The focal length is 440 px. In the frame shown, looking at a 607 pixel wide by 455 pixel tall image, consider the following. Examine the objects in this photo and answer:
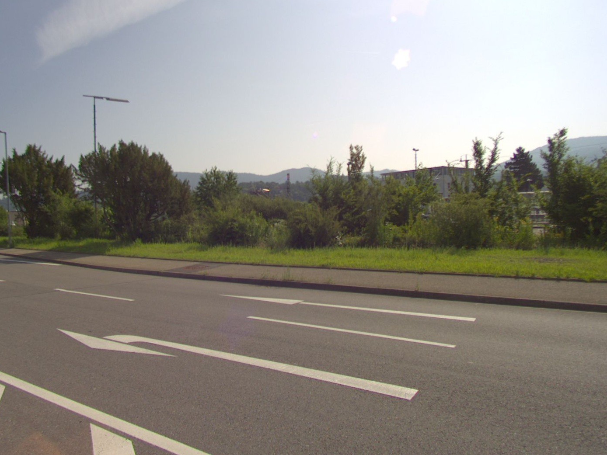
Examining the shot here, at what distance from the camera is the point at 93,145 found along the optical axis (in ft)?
97.3

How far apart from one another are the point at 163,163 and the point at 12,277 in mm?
11280

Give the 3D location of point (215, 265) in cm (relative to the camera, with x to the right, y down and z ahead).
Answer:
(-293, 124, 1429)

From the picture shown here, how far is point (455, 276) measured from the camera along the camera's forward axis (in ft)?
34.4

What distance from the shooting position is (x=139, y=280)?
12373 mm

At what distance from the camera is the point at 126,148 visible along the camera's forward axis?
2385 cm

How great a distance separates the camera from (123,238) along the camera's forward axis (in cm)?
2342

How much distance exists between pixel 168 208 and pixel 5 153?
14.9 m

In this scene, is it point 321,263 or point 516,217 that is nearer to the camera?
point 321,263

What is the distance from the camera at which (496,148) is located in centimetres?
1902

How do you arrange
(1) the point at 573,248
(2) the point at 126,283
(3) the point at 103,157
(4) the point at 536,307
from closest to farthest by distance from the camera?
(4) the point at 536,307 → (2) the point at 126,283 → (1) the point at 573,248 → (3) the point at 103,157

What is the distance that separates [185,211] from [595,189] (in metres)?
18.5

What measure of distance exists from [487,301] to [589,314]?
5.03ft

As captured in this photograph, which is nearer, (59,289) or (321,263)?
(59,289)

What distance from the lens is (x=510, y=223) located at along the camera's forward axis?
716 inches

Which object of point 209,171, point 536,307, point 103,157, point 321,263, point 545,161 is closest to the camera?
point 536,307

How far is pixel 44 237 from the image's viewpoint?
32679mm

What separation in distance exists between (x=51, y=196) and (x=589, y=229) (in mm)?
31947

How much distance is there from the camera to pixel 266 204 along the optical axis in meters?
22.6

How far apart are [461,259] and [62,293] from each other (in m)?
10.4

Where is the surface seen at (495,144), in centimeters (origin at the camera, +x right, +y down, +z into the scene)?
(780, -330, 1892)

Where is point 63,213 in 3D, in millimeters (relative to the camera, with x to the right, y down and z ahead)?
(-17852, -980, 30637)

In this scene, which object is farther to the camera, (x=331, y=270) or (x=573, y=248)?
(x=573, y=248)
